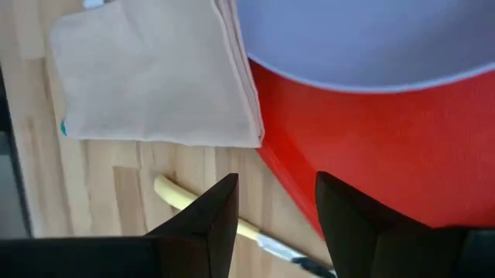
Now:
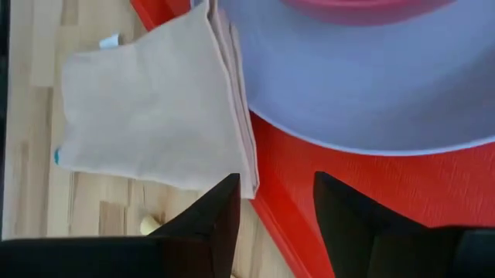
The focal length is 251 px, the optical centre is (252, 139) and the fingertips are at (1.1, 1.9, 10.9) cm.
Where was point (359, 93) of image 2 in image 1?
[360, 30]
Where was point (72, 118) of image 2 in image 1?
[70, 87]
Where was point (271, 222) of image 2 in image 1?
[279, 170]
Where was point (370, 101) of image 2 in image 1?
[371, 38]
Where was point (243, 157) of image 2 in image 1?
[246, 110]
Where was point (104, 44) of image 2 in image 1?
[88, 3]
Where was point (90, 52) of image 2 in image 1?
[76, 14]
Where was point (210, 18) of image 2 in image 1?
out of view
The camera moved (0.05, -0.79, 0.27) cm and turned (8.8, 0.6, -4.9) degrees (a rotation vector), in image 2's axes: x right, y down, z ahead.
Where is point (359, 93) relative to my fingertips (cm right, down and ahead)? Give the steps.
Same point in image 1: (360, 30)
Lens distortion: small, but the shift is too small to rely on once the turn is undone
Estimated depth ≈ 16.4 cm
Right of the camera = (x − centre x) × depth ÷ focal length = (359 − 252) × 16.4 ÷ 251 = 7.0 cm
Down from the camera = (y − centre y) × depth ÷ focal length = (93 − 139) × 16.4 ÷ 251 = -3.0 cm
From the fingertips = (right, down, depth) − fingertips = (7.0, -3.0, 16.4) − (1.1, 1.9, 10.9) = (5.9, -4.9, 5.5) cm
Between the fingers? no
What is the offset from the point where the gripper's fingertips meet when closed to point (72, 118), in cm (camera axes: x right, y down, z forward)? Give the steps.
Same point in image 1: (70, 87)
Lens distortion: small
Without the rotation = (70, 87) rotated by (-8.8, -0.6, 4.9) degrees = (74, 111)
Disparity in y = 111 − 118 = -7 px, too small to triangulate
Estimated depth ≈ 26.3 cm
Right of the camera ≈ -19.1 cm
Down from the camera ≈ -2.3 cm
From the fingertips = (right, down, depth) − fingertips = (-19.1, -2.3, 26.3) − (1.1, 1.9, 10.9) = (-20.2, -4.2, 15.4) cm
Between the fingers? no
